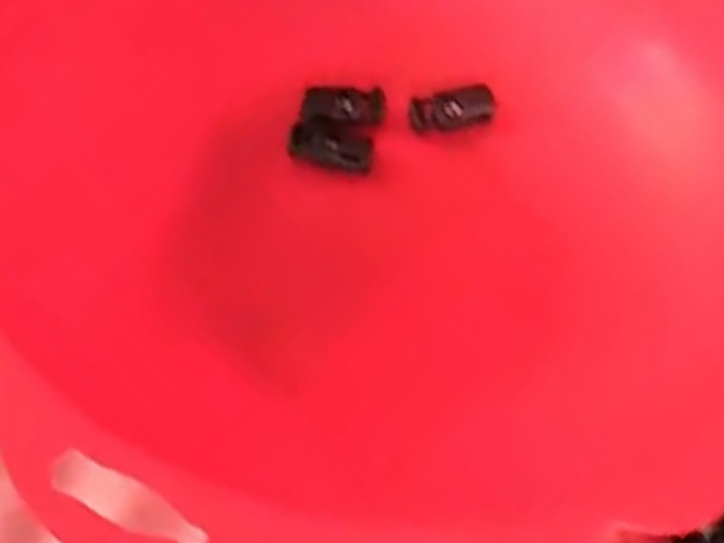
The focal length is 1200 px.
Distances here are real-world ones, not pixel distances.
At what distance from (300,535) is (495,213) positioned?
6.25 inches

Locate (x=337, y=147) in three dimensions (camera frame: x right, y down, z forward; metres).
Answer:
(-0.008, -0.039, 0.372)

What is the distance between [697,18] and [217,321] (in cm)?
15.5

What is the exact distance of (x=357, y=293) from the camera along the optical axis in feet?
1.152

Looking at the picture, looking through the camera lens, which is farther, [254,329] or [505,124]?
[505,124]

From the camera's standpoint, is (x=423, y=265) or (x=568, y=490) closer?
(x=568, y=490)

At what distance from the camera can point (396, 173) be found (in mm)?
380

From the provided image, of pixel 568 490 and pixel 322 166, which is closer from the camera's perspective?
pixel 568 490

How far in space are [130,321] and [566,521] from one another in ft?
0.412

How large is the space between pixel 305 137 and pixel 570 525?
0.141 m

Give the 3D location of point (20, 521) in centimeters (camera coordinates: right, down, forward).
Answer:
(-8.7, 6.3, 30.7)

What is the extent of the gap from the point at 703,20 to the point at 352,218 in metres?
0.116

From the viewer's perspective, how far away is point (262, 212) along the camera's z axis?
360 millimetres

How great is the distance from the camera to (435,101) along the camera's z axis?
389mm

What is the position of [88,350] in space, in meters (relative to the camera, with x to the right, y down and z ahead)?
(-0.068, 0.020, 0.300)

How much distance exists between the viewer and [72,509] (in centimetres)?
24.0

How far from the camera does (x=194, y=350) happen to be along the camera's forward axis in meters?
0.320

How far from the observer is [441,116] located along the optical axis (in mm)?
388

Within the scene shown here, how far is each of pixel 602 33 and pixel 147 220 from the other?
0.138 meters

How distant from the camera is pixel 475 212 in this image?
0.373m

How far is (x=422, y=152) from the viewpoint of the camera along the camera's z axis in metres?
0.386
